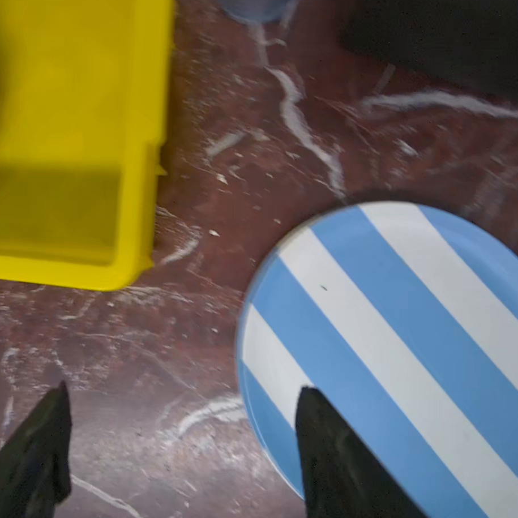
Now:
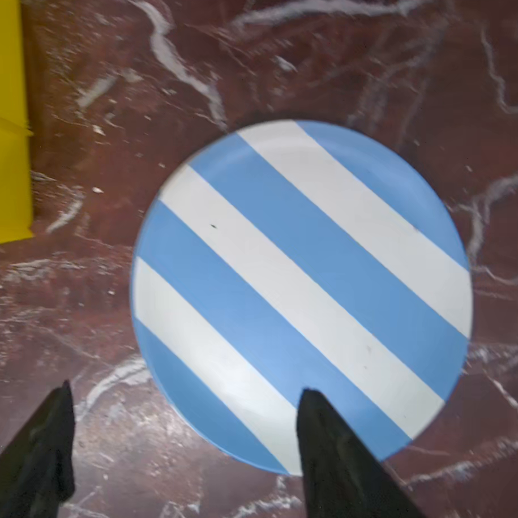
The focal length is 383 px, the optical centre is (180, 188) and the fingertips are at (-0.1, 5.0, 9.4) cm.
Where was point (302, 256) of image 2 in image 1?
[408, 333]
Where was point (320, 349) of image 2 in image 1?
[416, 426]
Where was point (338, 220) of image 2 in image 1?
[447, 305]
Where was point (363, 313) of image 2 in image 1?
[463, 400]
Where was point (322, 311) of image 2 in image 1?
[423, 389]
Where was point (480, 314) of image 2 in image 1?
out of view
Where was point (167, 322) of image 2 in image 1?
[270, 371]
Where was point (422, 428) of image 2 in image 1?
out of view
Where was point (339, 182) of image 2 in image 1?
[453, 270]
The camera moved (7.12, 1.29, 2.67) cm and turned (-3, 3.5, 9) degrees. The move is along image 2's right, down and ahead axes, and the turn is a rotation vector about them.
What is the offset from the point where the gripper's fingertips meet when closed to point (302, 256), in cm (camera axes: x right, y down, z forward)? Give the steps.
In image 1: (408, 333)
Lens distortion: small
With the camera's turn undone = (408, 333) rotated by (3, -3.5, -9) degrees = (391, 273)
Disparity in x = 391 − 302 = 89 px
Pixels from centre = 391 − 180 = 211 px
Depth = (focal length × move right − pixels from centre × move ahead) / disparity = (383 × 7.12 − 211 × 2.67) / 89 = (2726.96 − 563.37) / 89 = 2163.59 / 89 = 24.3 cm
Right of the camera ≈ 7.7 cm
Down from the camera ≈ 4.0 cm
From the fingertips = (right, down, depth) − fingertips = (7.7, 4.0, 24.3) − (-0.1, 5.0, 9.4) = (7.8, -1.0, 14.9) cm
Would closing now pinch that exact spot? no
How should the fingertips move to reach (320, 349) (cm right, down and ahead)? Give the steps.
In image 1: (416, 426)
Lens distortion: small
With the camera's turn undone = (416, 426) rotated by (3, -3.5, -9) degrees = (409, 356)
Disparity in x = 409 − 320 = 89 px
Pixels from centre = 409 − 180 = 229 px
Depth = (focal length × move right − pixels from centre × move ahead) / disparity = (383 × 7.12 − 229 × 2.67) / 89 = (2726.96 − 611.43) / 89 = 2115.53 / 89 = 23.8 cm
Right of the camera ≈ 8.7 cm
Down from the camera ≈ 9.4 cm
From the fingertips = (right, down, depth) − fingertips = (8.7, 9.4, 23.8) − (-0.1, 5.0, 9.4) = (8.8, 4.4, 14.4) cm
Would closing now pinch that exact spot? no
